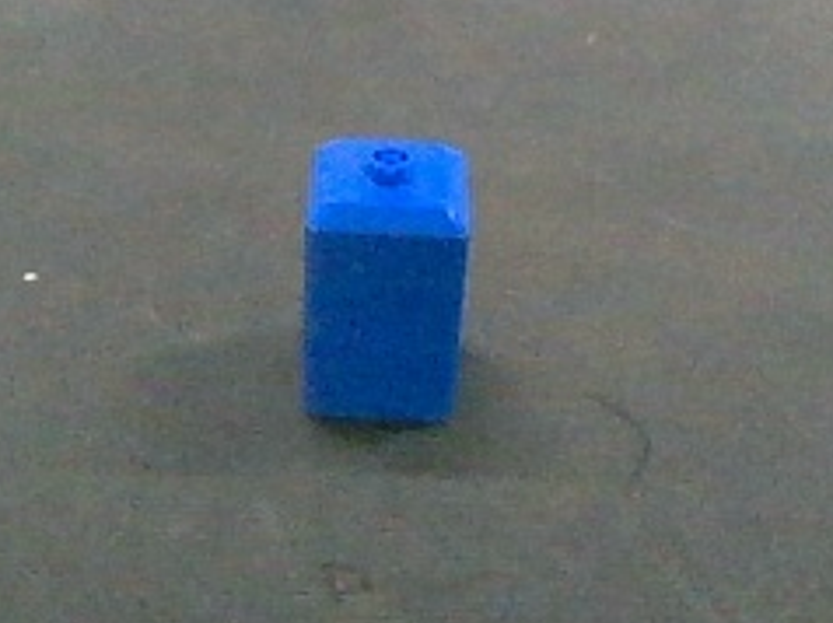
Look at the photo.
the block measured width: 1.7 inches.
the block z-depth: 15.3 inches.
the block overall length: 3.2 inches.
